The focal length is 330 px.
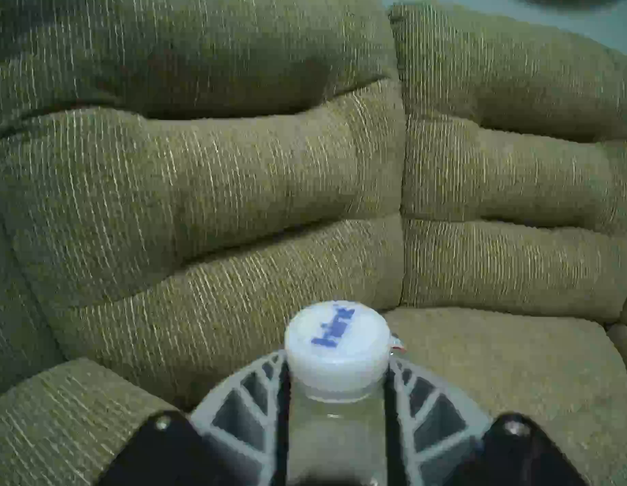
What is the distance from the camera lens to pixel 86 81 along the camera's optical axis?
0.35 m

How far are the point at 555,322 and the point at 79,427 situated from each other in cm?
86.8

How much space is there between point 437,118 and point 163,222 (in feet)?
1.82

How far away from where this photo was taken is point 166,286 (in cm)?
44.3

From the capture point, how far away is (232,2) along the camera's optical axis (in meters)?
0.43

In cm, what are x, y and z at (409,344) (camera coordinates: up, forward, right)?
(-18.5, 58.7, 17.6)

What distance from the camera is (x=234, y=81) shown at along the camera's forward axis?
1.589ft

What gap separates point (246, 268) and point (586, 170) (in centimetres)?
75.6

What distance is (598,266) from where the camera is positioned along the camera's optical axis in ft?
2.18

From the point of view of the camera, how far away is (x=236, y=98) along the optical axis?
507 millimetres

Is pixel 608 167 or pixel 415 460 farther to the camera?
pixel 608 167

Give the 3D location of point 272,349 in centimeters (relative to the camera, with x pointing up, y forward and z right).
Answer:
(-16.4, 50.8, -6.6)

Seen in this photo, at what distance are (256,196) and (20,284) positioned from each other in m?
0.34

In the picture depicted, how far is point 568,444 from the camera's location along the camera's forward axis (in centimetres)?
36.7

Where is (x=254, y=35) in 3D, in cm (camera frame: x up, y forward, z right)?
(29.7, 46.7, -8.6)

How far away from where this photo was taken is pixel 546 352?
1.838 feet

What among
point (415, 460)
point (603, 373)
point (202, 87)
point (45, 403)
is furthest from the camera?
point (603, 373)

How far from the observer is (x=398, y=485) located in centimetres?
6.4

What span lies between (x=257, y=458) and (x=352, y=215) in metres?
0.55

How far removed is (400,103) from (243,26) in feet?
1.10

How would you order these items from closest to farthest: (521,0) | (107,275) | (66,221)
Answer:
(66,221) → (107,275) → (521,0)

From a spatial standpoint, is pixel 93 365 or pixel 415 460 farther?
pixel 93 365

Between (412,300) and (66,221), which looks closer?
(66,221)
